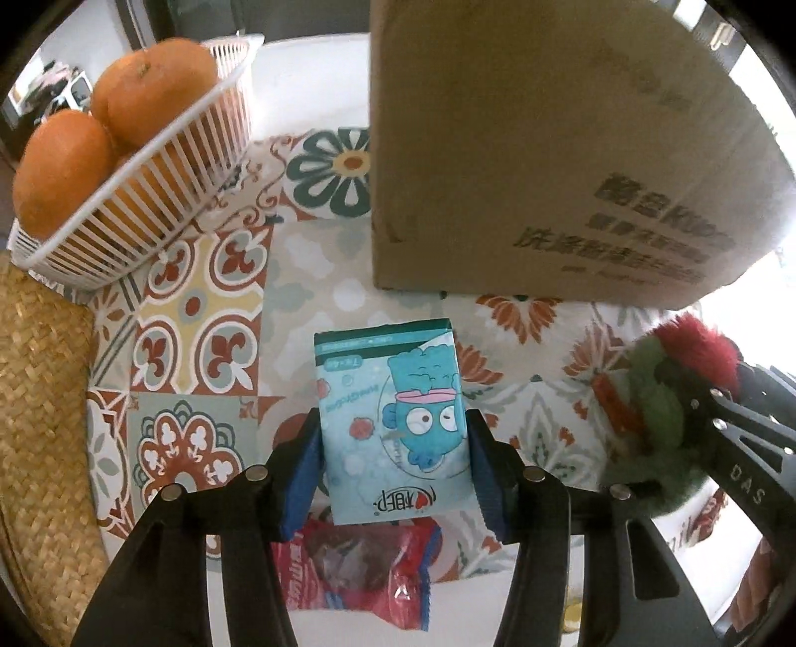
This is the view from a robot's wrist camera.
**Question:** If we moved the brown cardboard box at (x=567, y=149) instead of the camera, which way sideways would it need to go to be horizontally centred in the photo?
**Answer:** Left.

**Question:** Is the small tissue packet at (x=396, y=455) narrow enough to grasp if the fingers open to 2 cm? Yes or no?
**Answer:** No.

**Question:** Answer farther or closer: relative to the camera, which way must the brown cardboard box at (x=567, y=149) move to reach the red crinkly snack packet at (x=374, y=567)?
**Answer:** Farther.

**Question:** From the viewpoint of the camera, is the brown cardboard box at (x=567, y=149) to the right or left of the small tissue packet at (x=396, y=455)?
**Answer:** Right.

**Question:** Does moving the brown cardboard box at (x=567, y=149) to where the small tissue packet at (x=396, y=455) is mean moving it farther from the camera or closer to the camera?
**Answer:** Farther.

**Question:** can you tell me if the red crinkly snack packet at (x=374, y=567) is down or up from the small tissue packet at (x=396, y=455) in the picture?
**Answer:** Down.

